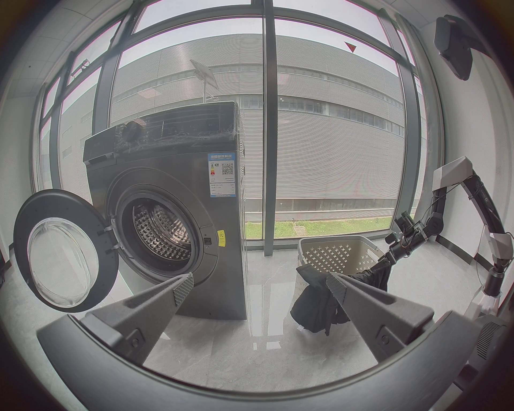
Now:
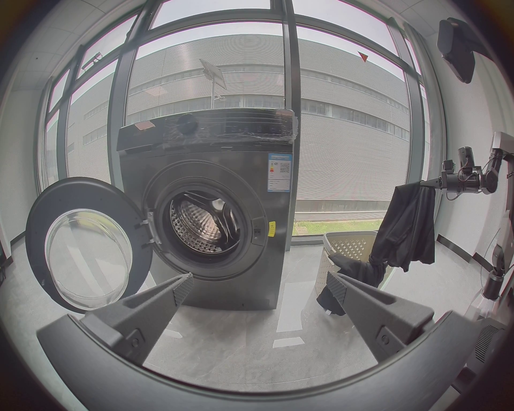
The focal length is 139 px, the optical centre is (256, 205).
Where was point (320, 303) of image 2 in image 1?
[293, 317]
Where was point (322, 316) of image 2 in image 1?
[296, 330]
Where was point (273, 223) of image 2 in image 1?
[222, 232]
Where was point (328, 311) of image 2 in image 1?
[301, 326]
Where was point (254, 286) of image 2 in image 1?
[216, 296]
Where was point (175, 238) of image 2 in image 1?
[138, 243]
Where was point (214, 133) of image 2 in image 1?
[153, 138]
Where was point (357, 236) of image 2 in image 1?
[339, 242]
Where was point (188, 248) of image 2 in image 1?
[151, 253]
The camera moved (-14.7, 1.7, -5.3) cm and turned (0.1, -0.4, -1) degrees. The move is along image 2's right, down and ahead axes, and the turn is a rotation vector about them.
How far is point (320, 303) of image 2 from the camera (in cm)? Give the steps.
Match in image 1: (293, 317)
Lens distortion: too large to triangulate
Estimated depth ≈ 52.8 cm
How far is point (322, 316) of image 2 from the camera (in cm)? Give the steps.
Match in image 1: (296, 330)
Lens distortion: too large to triangulate
Estimated depth ≈ 54.3 cm
